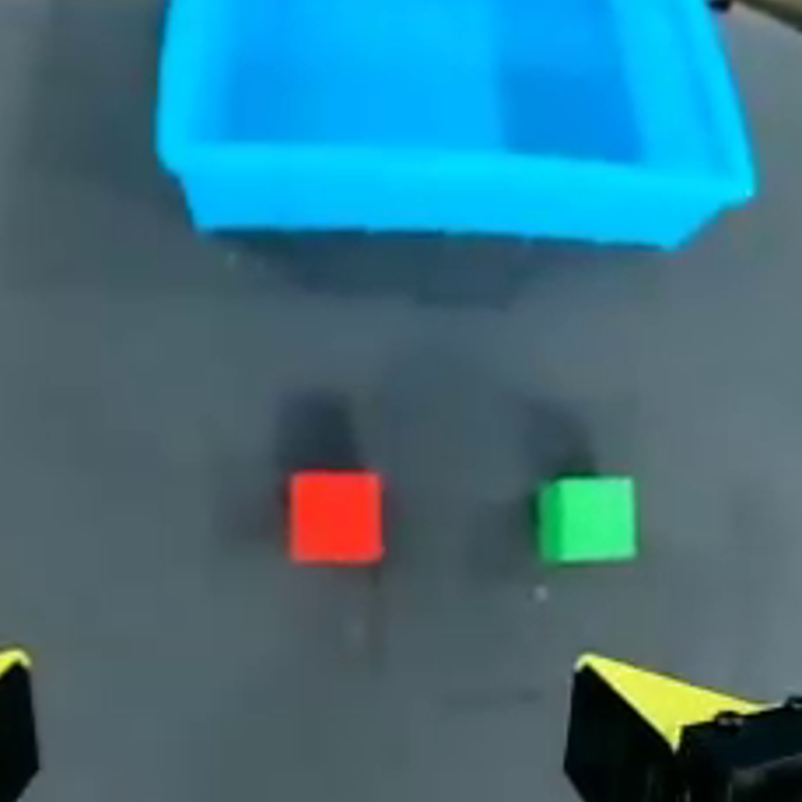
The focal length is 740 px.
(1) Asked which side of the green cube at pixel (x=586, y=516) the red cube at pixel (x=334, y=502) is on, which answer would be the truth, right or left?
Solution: left
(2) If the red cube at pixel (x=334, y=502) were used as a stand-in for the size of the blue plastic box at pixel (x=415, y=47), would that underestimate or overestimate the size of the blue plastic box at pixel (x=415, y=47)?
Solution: underestimate
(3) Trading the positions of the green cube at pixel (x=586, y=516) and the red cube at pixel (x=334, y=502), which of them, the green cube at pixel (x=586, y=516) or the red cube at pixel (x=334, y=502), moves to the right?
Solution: the red cube
